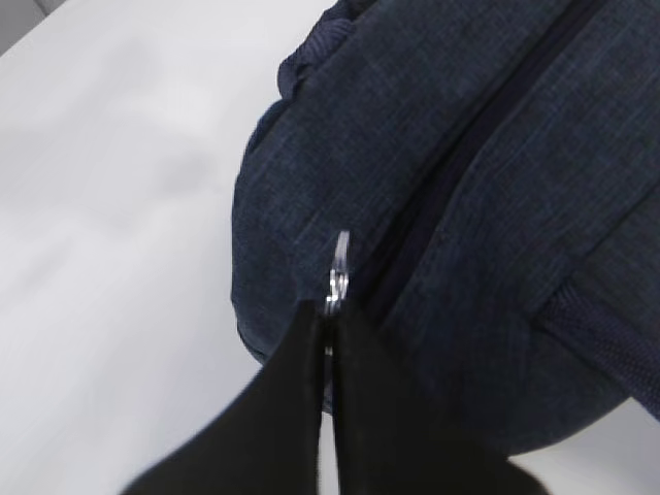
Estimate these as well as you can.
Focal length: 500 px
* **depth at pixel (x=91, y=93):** 21 inches
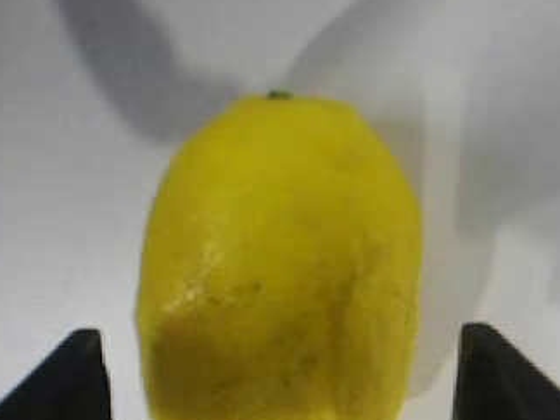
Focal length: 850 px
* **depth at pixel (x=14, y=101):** 8 inches
